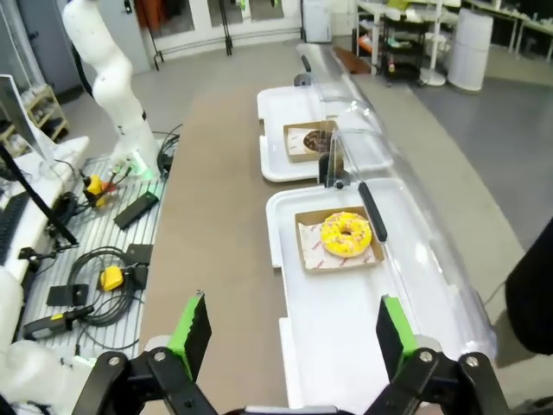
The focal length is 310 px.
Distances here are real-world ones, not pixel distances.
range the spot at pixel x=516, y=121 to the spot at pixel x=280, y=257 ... 10.0 ft
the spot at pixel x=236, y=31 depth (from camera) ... 11.9 ft
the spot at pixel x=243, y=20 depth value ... 11.5 ft
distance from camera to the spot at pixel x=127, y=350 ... 2.0 ft
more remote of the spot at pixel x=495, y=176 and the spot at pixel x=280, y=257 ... the spot at pixel x=495, y=176
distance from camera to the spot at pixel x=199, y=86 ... 9.7 ft
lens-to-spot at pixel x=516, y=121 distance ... 7.6 ft
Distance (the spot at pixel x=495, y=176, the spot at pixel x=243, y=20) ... 11.3 ft
